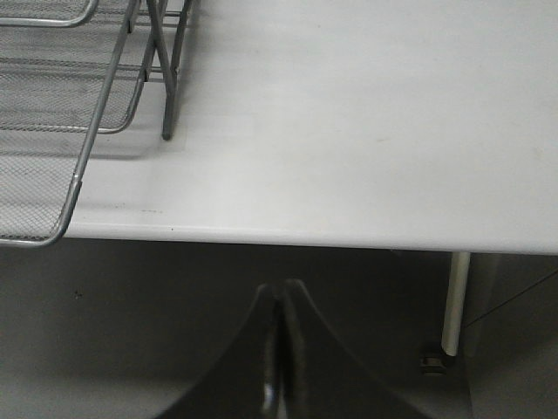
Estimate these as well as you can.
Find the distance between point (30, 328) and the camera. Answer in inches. Approx. 44.4in.
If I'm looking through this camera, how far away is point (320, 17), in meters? Approx. 0.584m.
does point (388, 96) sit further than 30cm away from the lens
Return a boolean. True
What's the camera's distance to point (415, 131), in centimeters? Approx. 49.1cm.
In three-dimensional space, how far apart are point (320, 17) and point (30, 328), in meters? Approx. 1.062m.
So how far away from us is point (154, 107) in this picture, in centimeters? Approx. 50.2cm.
